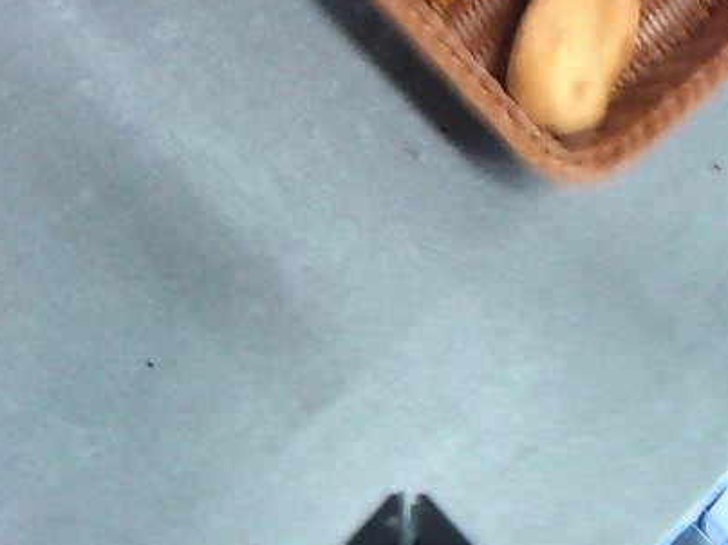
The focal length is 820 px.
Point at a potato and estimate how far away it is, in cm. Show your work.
Pixel: (577, 31)
Edge pixels: (523, 13), (629, 59)
Span in pixels = √((629 − 523)² + (59 − 13)²) = 116 px
Physical span ≈ 6.1 cm
Depth = focal length × physical span ÷ span in pixels = 820 × 6.1 ÷ 116 = 43.1 cm
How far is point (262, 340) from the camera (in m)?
0.443
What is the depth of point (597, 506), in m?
0.435
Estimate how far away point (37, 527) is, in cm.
40.8
